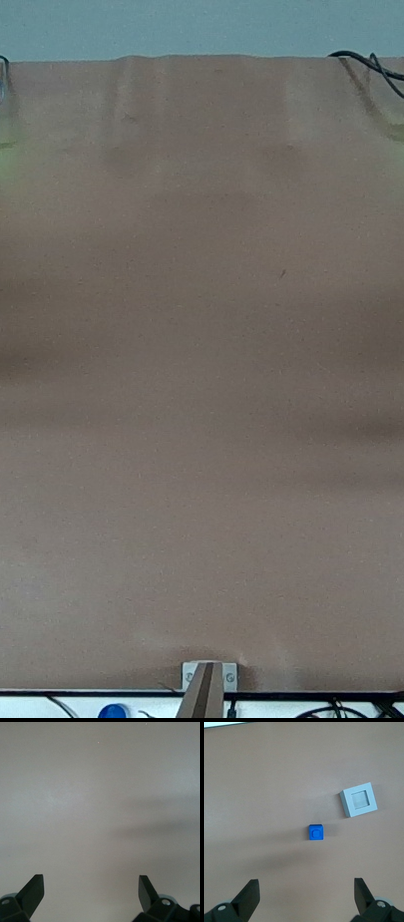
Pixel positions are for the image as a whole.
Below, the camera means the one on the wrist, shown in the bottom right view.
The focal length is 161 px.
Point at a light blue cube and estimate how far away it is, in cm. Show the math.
Location: (358, 799)
Opposite edges: (354, 786), (362, 813)
Apparent size = √((362 - 354)² + (813 - 786)²) = 28 px
Real size ≈ 9.0 cm
Depth = focal length × real size / apparent size = 161 × 9.0 / 28 = 51.8 cm
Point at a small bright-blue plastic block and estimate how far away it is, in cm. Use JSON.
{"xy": [315, 832], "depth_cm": 51.5}
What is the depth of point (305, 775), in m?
0.577
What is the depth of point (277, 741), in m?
0.567
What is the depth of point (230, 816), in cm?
57.9
